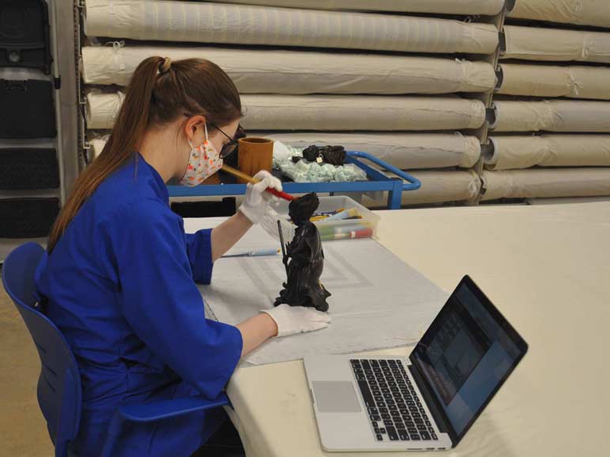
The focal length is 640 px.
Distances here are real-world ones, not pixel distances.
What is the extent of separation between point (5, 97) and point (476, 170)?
287 cm

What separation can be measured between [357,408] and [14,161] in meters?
2.68

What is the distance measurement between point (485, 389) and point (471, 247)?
118cm

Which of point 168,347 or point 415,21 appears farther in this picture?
point 415,21

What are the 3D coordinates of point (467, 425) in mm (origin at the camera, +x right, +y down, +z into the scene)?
(301, 366, 1194)

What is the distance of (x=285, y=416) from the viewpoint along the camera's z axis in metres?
1.29

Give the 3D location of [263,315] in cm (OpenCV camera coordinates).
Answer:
(-10, 21, 156)

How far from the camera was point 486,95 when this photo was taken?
414 cm

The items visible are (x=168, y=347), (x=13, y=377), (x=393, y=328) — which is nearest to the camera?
(x=168, y=347)

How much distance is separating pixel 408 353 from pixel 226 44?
100 inches

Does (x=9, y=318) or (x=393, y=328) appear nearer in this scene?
(x=393, y=328)

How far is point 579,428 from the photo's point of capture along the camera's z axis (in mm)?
1320

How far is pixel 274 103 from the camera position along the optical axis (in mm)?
3529

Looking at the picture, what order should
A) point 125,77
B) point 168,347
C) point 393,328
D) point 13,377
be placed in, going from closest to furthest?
point 168,347 → point 393,328 → point 13,377 → point 125,77

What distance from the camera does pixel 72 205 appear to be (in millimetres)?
1450

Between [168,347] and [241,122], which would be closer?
[168,347]

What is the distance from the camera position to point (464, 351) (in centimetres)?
130

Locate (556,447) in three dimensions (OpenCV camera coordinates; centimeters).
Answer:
(49, 43, 126)

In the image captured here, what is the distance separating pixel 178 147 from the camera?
60.8 inches

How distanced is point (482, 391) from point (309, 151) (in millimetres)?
2062

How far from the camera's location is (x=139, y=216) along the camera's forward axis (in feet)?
4.41

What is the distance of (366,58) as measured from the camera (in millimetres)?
3692

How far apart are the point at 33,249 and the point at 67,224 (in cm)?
25
